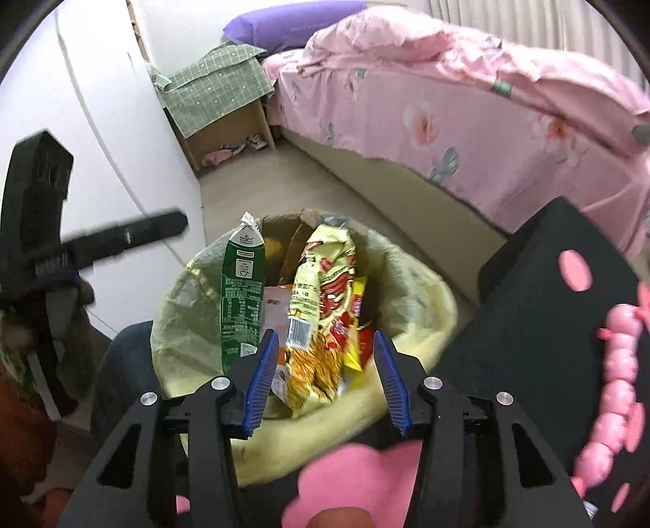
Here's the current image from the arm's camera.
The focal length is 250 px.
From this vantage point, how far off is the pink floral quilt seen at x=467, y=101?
about 12.7 in
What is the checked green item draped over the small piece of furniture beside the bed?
It is a piece of cloth.
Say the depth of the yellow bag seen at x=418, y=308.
about 6.2 in
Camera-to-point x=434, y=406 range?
about 2.5 in
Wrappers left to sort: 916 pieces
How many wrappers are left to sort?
There are 916 pieces left to sort.
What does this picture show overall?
A gripper with blue-tipped jaws is held over a lined bin containing snack wrappers, in a bedroom with a pink floral bed.
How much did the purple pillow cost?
Can't tell from the photo.
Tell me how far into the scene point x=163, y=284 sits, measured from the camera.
about 19.8 in
